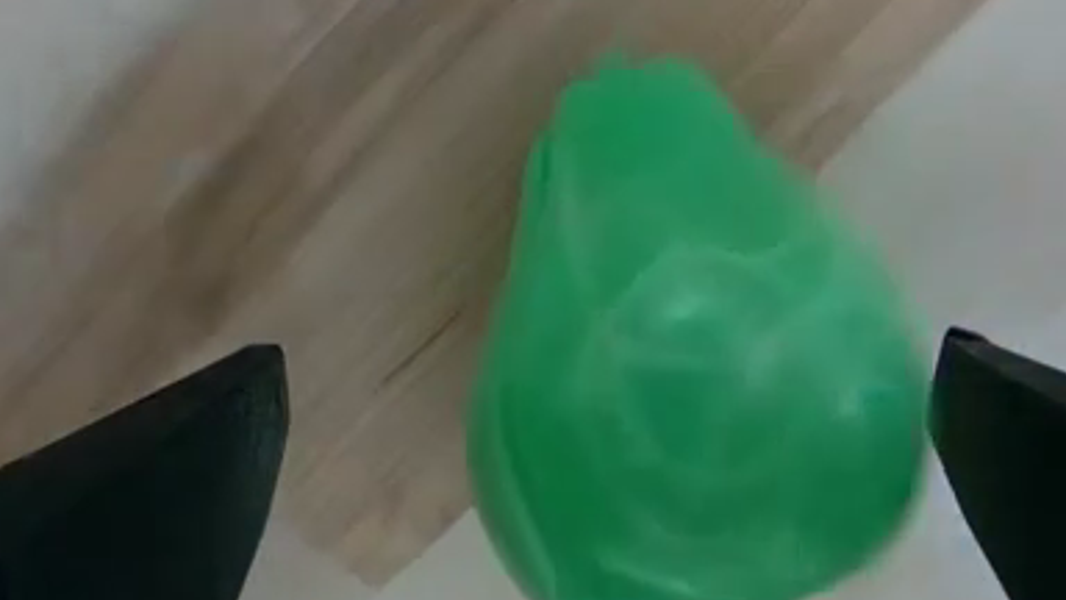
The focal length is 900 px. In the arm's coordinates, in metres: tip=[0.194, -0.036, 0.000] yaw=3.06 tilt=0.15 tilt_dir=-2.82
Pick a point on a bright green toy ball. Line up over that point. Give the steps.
Bright green toy ball: pixel (698, 423)
Going straight down, the gripper lands at: (603, 381)
Gap right in the picture ~ 0.003 m
Gap up in the picture ~ 0.008 m (measured in the arm's xy plane; from this camera angle, the point appears below the landing spot)
Picture right, in the arm's axes = (cos(yaw), sin(yaw)) = (cos(3.06), sin(3.06)) = (-0.997, 0.082)
Picture up, in the arm's axes = (-sin(yaw), cos(yaw)) = (-0.082, -0.997)
Move = gap right * picture right + gap up * picture up = 0.003 * (-0.997, 0.082) + 0.008 * (-0.082, -0.997) = (-0.004, -0.008) m
New position = tip + move = (0.194, -0.036) + (-0.004, -0.008) = (0.190, -0.044) m
Distance to move = sqrt((-0.004)**2 + (-0.008)**2) = 0.009 m
Lined up to begin with (within 0.02 m)? 0.009 < 0.02, so yes
